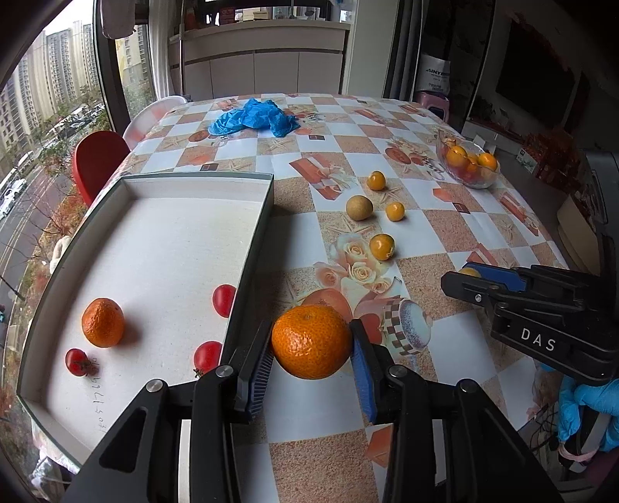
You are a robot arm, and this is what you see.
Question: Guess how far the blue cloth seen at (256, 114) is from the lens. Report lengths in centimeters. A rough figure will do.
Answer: approximately 35cm

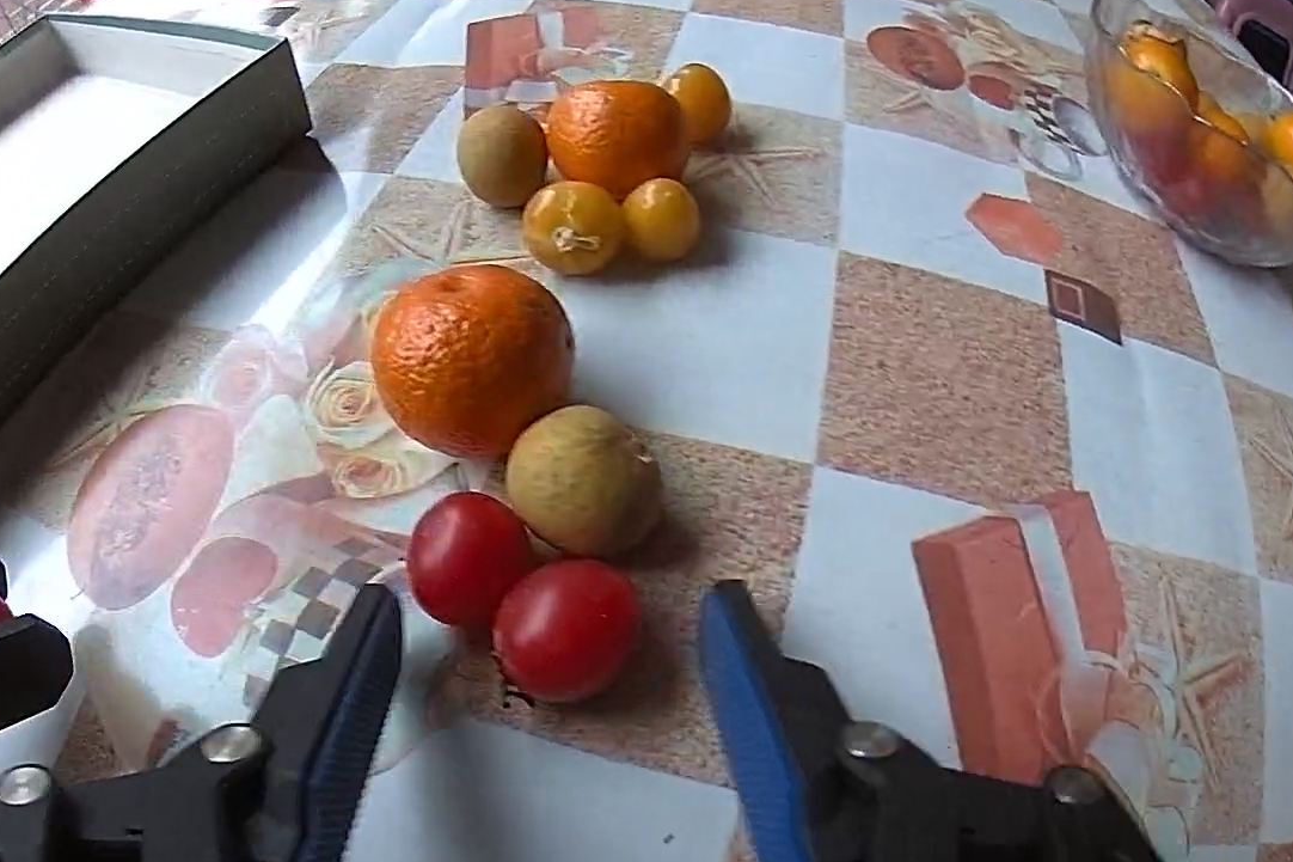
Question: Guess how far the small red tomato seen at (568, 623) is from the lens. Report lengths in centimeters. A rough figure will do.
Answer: approximately 11cm

